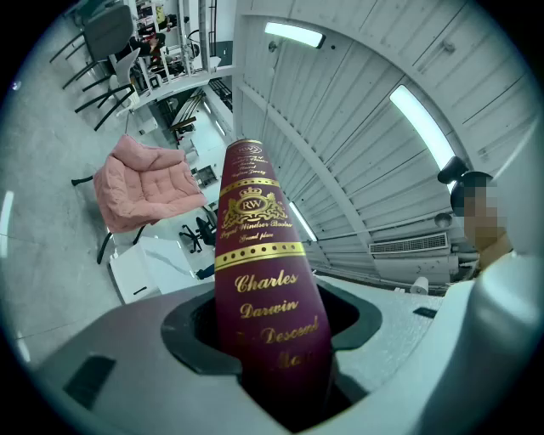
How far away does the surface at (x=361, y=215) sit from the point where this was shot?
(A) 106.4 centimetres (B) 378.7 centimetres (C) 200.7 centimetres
C

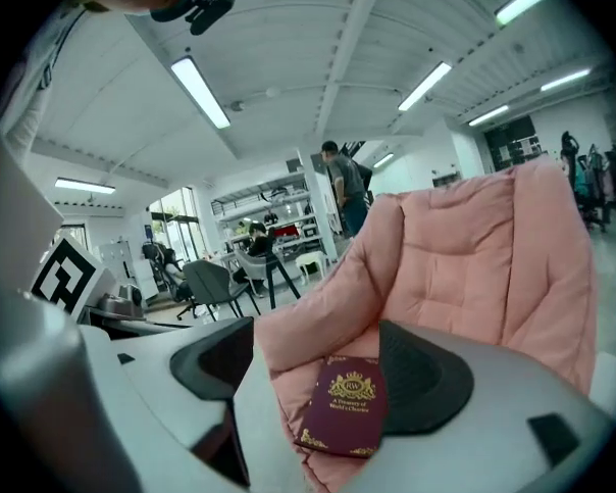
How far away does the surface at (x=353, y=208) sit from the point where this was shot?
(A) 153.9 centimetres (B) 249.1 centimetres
A

